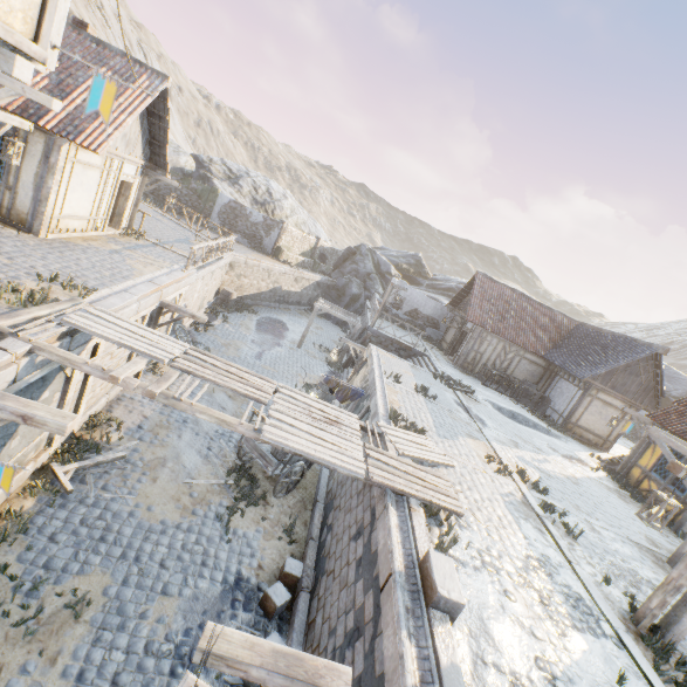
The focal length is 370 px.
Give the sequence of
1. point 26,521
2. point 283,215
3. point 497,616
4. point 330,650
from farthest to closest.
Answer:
point 283,215, point 26,521, point 330,650, point 497,616

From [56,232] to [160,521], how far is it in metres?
9.57

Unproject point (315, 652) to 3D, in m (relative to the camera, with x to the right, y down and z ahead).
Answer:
(-0.46, 5.16, 6.17)

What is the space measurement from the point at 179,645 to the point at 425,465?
5.77 m

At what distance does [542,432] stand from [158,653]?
1718 cm

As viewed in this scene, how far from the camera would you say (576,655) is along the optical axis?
5.33 metres

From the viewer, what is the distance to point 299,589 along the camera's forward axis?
7870 mm

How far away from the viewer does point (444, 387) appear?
56.2 feet

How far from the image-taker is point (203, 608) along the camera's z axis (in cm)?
692

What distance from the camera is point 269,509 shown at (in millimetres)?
9945

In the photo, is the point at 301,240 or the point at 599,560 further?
the point at 301,240

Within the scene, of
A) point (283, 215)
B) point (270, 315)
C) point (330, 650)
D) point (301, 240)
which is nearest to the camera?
point (330, 650)

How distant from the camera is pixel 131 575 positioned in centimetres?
690

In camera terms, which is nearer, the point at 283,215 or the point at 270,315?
the point at 270,315

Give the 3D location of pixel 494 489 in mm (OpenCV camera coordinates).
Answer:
(3795, 3677, 9313)

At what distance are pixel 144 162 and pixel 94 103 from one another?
13.0 m

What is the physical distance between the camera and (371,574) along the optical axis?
6.16 meters

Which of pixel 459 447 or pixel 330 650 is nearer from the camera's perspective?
pixel 330 650

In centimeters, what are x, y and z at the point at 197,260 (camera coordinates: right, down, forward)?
(-690, -392, 1782)

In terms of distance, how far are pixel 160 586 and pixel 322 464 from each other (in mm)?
3801

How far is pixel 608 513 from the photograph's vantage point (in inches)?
453

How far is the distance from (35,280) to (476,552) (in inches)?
427

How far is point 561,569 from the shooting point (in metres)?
7.29
